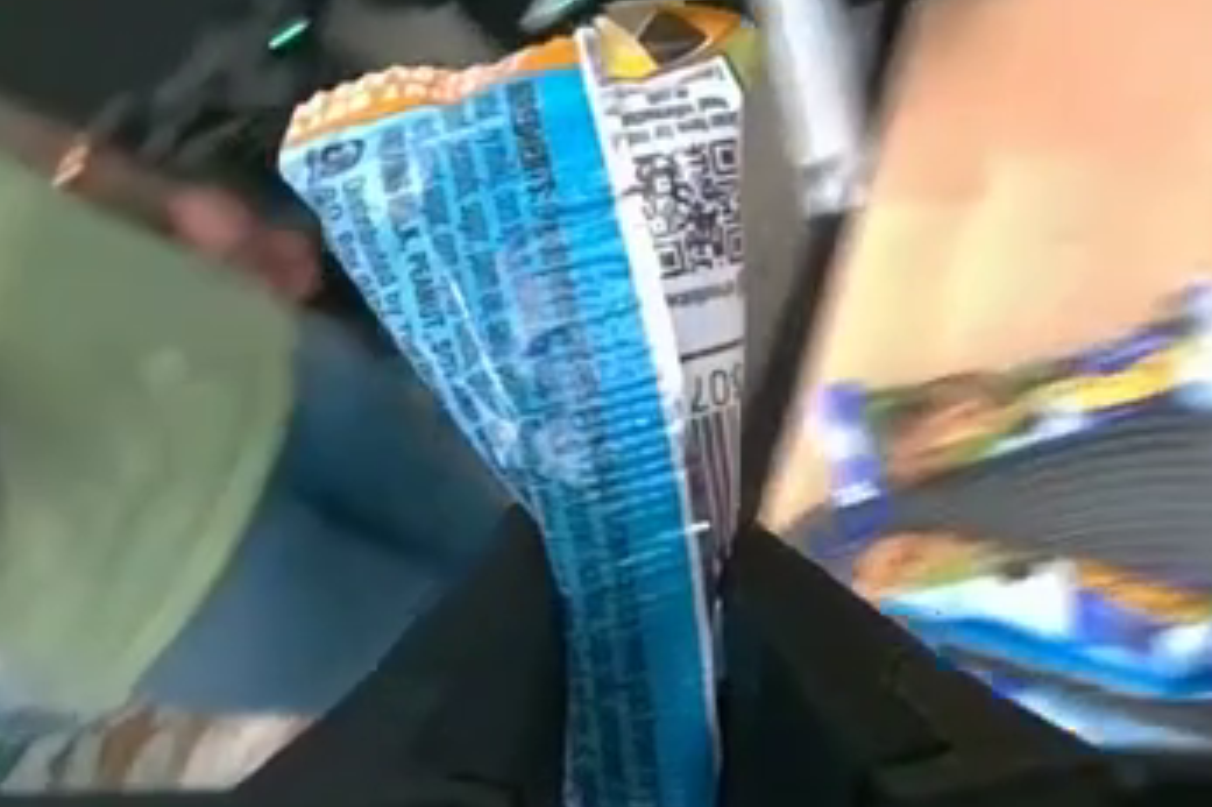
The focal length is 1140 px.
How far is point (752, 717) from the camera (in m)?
0.076
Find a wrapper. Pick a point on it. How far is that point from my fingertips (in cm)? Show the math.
Where the fingertips would meet: pixel (611, 547), depth ~ 10.9 cm
Wrapper: pixel (1143, 634), depth ~ 29.2 cm
Forward = object depth - fingertip depth = 29.2 - 10.9 = 18.3 cm
Right of the fingertips ~ 15.7 cm
Down from the fingertips ~ 5.4 cm
Total distance = sqrt(forward**2 + right**2 + down**2) = sqrt(18.3**2 + 15.7**2 + 5.4**2) = 24.7 cm
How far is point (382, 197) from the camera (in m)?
0.095
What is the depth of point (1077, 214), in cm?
39.5
